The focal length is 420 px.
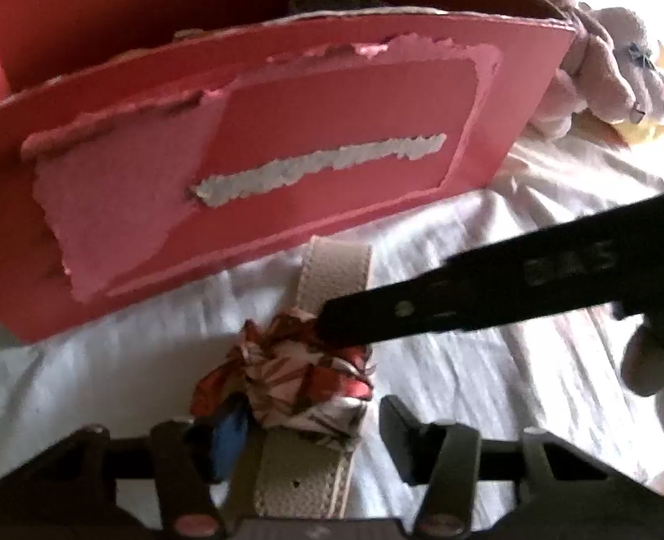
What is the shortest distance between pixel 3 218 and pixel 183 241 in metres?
0.08

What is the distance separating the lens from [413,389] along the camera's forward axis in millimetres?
186

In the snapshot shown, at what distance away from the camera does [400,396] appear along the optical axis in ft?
0.60

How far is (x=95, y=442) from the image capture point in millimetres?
80

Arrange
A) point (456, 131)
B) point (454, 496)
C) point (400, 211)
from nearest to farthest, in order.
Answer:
point (454, 496)
point (456, 131)
point (400, 211)

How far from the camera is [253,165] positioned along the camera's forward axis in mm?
152

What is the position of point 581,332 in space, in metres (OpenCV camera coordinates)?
(0.150, 0.035, 0.218)

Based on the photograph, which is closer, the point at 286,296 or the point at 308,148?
the point at 308,148

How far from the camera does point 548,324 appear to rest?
8.48 inches

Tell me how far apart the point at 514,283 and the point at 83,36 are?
29.9cm

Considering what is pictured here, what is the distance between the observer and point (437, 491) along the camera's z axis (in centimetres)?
6.7

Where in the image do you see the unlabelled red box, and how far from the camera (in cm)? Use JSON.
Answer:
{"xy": [252, 163], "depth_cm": 15.1}

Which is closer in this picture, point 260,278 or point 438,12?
point 438,12

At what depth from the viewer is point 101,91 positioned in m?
0.10

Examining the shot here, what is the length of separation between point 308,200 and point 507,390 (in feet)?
0.44

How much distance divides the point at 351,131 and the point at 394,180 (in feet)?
0.17

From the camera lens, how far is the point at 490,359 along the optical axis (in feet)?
0.65

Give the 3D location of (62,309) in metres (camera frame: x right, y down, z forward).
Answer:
(-0.124, 0.016, 0.164)

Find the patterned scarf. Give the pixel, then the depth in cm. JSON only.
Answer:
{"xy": [308, 383], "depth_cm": 13.2}
